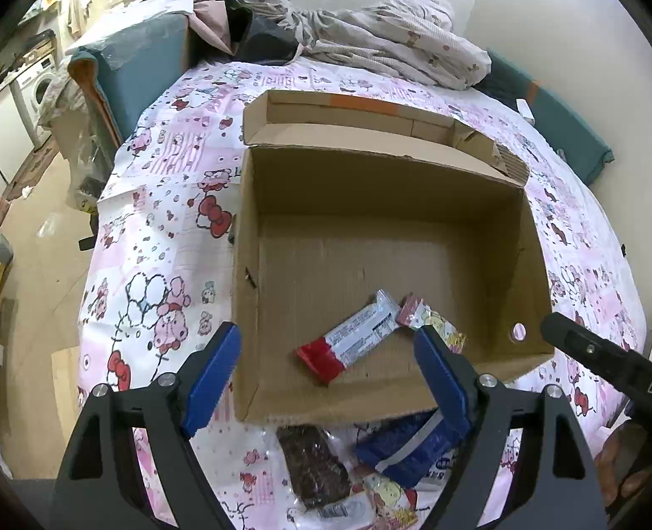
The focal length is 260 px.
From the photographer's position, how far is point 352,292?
10.00 inches

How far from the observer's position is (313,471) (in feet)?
0.557

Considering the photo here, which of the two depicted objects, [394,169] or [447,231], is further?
[447,231]

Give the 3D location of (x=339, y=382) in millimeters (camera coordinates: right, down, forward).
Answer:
(13, 110, 223)

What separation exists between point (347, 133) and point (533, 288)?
0.252 meters

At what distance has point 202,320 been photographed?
0.231 m

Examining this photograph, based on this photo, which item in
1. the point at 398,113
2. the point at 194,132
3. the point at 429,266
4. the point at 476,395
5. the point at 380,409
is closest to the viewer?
the point at 476,395

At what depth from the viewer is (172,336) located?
215 mm

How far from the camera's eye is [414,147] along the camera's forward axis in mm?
228

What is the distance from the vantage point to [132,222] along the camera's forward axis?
0.269m

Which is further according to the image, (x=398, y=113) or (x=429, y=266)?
(x=398, y=113)

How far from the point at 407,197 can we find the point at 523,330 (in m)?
0.209

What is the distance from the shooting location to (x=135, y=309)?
218mm

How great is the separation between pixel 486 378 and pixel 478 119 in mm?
826

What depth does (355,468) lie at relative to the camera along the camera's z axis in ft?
0.599

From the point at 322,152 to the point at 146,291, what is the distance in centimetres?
22.7

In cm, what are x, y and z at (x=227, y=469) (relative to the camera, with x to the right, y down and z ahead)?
(-8.7, 18.2, 16.4)

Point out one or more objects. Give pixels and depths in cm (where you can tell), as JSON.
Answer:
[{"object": "dark brown packet", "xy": [314, 464], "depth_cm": 17.4}, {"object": "red-and-white snack bar", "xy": [349, 337], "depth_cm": 22.4}, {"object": "crumpled blanket", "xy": [388, 34]}, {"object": "cluttered floor", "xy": [39, 283]}, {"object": "blue packet", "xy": [404, 447], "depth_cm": 17.4}, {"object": "teal cushion", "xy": [135, 68]}]
